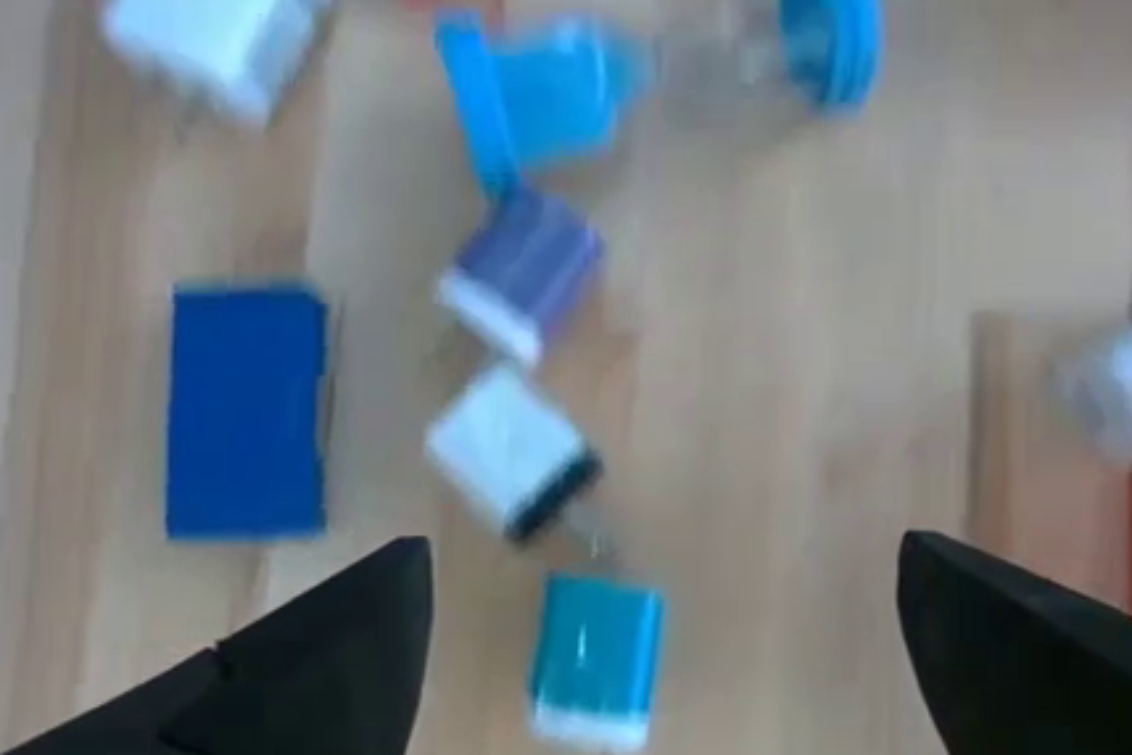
Along the image's vertical axis, the white block at (212,27) is displaced from the blue block at (246,471) in this direction: up.
to get centred horizontally in the frame, the white block at (212,27) needs to go right.
